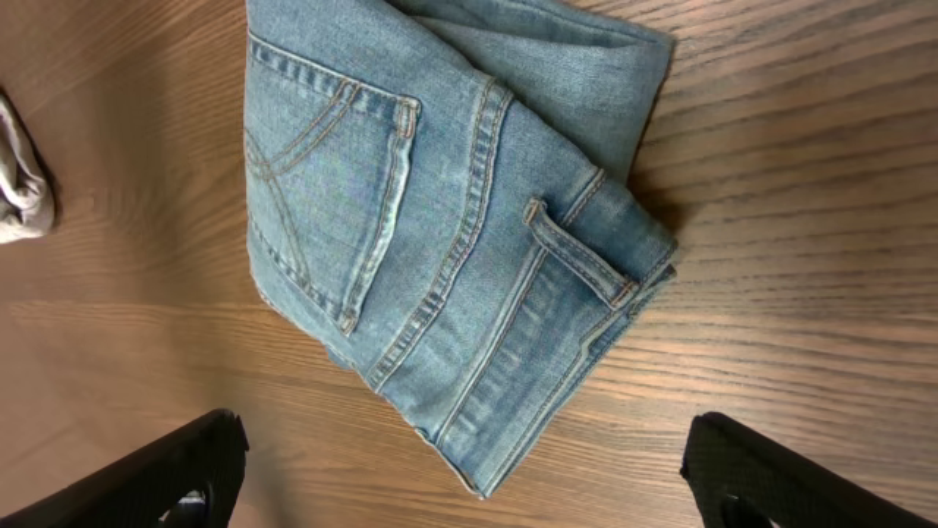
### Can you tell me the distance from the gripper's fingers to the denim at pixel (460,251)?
around 5.0 inches

